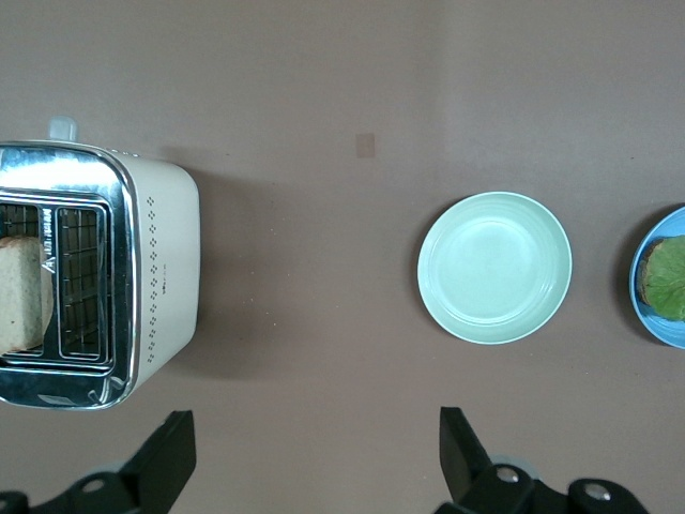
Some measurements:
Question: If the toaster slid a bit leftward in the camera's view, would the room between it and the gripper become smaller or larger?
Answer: larger

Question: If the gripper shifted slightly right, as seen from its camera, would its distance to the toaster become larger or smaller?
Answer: larger

